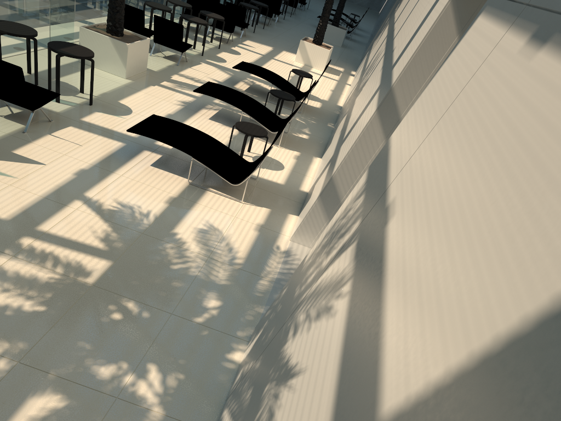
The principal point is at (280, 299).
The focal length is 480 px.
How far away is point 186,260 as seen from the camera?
542 centimetres

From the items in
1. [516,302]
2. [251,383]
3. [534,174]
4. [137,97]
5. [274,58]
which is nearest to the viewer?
[516,302]

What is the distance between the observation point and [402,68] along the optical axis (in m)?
5.08

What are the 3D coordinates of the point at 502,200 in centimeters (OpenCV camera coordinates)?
(62, -28, 134)

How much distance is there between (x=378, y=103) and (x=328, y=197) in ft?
3.98

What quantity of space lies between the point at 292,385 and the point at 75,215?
4.18 metres

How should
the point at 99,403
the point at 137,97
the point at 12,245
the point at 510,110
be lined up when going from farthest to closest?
the point at 137,97 > the point at 12,245 > the point at 99,403 > the point at 510,110

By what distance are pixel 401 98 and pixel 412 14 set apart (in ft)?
11.5

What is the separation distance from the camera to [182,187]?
22.1ft

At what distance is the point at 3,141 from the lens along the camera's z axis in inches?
247

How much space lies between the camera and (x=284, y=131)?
974 centimetres

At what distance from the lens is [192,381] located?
410 centimetres

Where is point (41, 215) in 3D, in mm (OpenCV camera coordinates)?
(-2645, -926, 5283)

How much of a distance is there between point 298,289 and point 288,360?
1063 mm

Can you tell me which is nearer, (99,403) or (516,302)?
(516,302)

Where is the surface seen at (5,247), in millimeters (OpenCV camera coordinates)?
(-2721, -513, 4721)

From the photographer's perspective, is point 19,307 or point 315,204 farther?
point 315,204

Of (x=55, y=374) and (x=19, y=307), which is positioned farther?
(x=19, y=307)

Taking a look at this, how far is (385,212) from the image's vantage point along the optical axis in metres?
2.46

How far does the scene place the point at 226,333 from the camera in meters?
4.68

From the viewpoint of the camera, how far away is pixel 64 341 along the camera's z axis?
4.04 meters

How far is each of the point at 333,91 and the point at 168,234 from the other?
999cm

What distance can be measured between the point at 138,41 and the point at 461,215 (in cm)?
989
